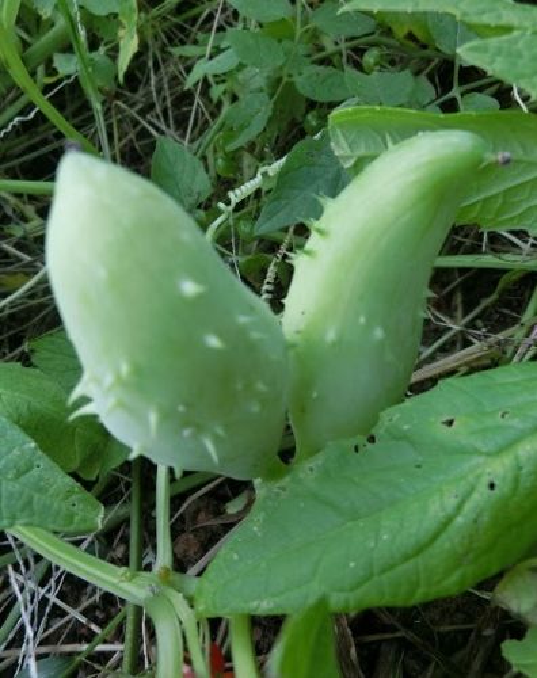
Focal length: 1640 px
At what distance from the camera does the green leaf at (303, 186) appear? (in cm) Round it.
about 36 cm
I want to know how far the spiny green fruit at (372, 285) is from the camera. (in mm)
about 272 mm
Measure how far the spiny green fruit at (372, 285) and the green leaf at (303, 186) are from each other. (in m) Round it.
about 0.09 m
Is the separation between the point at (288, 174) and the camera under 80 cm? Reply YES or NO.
YES
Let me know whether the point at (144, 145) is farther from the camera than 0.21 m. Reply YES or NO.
YES
